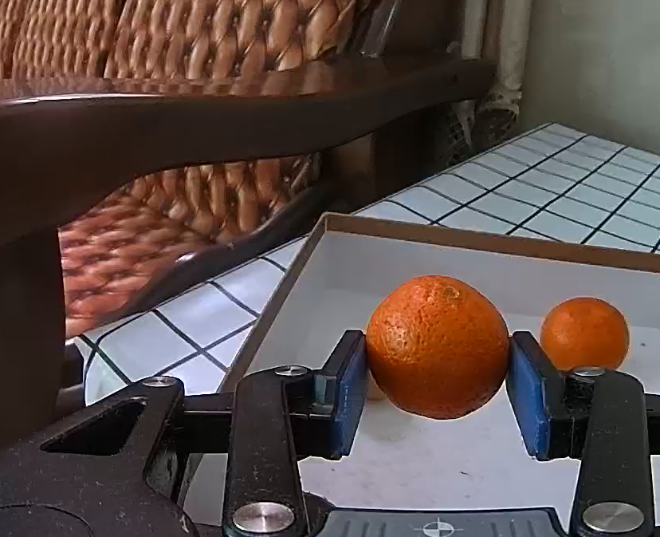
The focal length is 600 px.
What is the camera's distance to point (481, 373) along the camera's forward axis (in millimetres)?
133

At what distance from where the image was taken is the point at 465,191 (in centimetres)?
46.4

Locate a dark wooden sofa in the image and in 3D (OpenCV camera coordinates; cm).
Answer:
[185,25], at (-20.1, -31.1, 72.6)

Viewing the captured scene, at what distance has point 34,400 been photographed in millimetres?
366

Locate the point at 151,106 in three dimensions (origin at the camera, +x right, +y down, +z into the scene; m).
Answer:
(-0.107, -0.091, 0.331)

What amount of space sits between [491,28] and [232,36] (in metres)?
0.308

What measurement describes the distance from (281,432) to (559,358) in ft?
0.654

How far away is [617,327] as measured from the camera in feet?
0.812

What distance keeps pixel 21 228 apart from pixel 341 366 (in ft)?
0.824

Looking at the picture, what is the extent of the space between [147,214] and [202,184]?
115mm

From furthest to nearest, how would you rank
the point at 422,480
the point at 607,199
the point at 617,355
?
the point at 607,199
the point at 617,355
the point at 422,480

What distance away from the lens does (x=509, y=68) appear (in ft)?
2.133

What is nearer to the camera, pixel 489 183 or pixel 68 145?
pixel 68 145

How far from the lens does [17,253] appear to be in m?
0.323

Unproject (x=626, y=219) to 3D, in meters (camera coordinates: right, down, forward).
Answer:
(0.231, -0.035, 0.425)

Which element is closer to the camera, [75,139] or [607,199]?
[75,139]

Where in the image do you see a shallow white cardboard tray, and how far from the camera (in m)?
[596, 258], 0.287 m

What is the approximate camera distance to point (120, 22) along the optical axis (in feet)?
2.772

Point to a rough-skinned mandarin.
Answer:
(438,345)

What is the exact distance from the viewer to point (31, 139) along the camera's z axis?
0.918 ft
